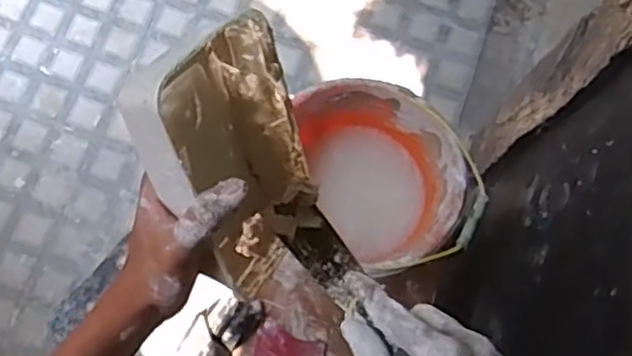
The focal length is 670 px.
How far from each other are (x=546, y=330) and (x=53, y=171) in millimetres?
1111

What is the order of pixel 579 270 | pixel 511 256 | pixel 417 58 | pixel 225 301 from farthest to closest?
pixel 417 58 > pixel 511 256 > pixel 225 301 > pixel 579 270

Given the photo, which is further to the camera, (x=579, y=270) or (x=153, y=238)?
(x=579, y=270)

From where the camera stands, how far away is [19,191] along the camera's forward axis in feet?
4.83

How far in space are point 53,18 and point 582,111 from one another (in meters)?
1.23

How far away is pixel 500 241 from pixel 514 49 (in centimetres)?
66.8

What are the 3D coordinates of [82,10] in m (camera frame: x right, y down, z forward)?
(-0.577, -0.413, 1.601)

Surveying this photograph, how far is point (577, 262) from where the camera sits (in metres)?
0.84

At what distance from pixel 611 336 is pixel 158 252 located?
0.48m

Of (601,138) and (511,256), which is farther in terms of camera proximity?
(511,256)

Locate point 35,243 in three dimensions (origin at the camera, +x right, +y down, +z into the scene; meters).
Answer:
(-0.628, 0.147, 1.453)

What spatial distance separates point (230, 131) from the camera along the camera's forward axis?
1.526ft

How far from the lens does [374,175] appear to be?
101.0 centimetres

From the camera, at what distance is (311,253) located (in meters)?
0.45

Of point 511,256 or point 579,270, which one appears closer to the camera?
point 579,270

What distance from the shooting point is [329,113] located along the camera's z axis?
1.01 m

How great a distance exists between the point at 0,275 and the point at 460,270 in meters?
0.97

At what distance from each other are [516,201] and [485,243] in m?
0.12

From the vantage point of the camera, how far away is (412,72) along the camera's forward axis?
1602 mm

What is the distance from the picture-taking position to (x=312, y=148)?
101.0 centimetres

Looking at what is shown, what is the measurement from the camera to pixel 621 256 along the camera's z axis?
71.3 cm

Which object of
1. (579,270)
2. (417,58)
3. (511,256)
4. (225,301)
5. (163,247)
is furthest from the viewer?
(417,58)

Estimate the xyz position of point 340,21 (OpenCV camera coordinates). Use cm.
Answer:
(5.8, -38.4, 163.8)
